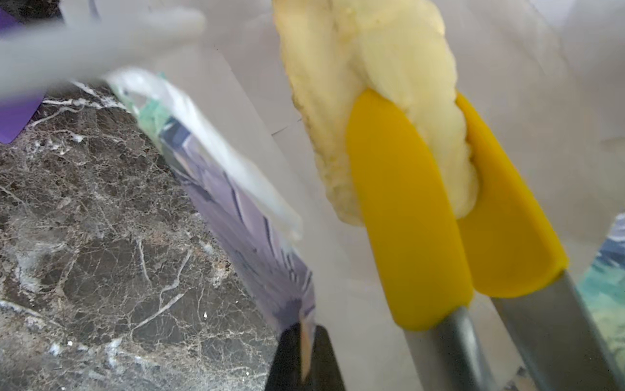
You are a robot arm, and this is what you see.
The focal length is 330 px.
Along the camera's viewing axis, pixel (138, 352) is twenty-seven centimetres out.
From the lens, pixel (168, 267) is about twenty-nine centimetres away.
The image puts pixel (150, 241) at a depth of twenty-nine centimetres.
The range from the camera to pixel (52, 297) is twenty-six centimetres.
